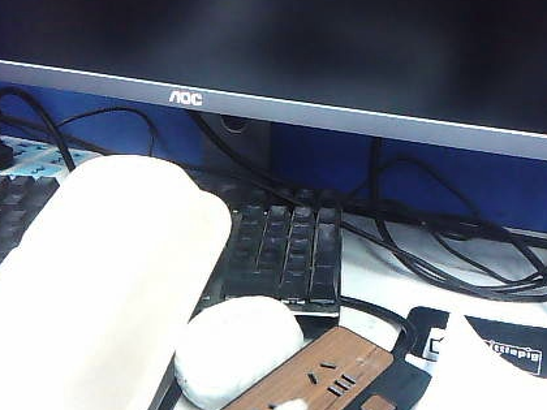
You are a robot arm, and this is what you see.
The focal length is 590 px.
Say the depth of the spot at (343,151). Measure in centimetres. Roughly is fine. Estimated at 54 centimeters.
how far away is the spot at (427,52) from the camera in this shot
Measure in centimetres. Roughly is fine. It's 35 centimeters away.
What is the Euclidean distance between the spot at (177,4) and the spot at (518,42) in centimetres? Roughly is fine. Close to 22 centimeters.
